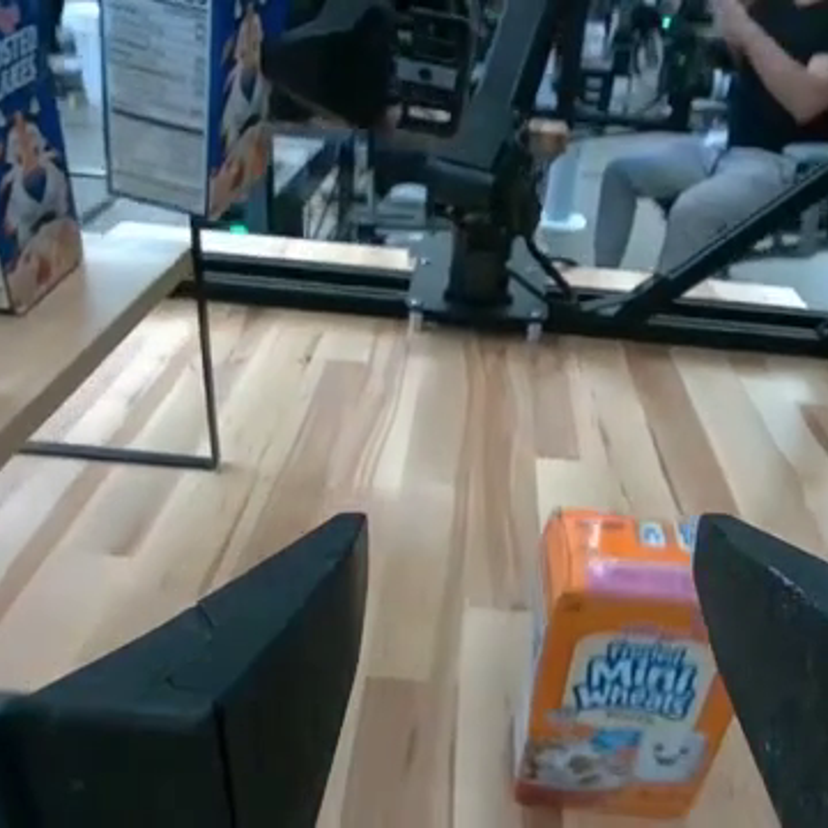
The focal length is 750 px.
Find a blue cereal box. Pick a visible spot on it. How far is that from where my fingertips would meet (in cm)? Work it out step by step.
Where the fingertips would meet: at (543, 550), depth ≈ 11.0 cm
Blue cereal box: at (185, 106), depth ≈ 26.2 cm
Ahead = object depth - fingertip depth = 26.2 - 11.0 = 15.2 cm
Right of the fingertips ≈ -11.2 cm
Down from the fingertips ≈ -13.0 cm
Total distance = sqrt(ahead^2 + right^2 + down^2) = sqrt(15.2^2 + (-11.2)^2 + (-13.0)^2) = 22.9 cm
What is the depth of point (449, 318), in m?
0.671
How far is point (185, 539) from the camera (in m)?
0.420
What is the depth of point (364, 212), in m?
2.742
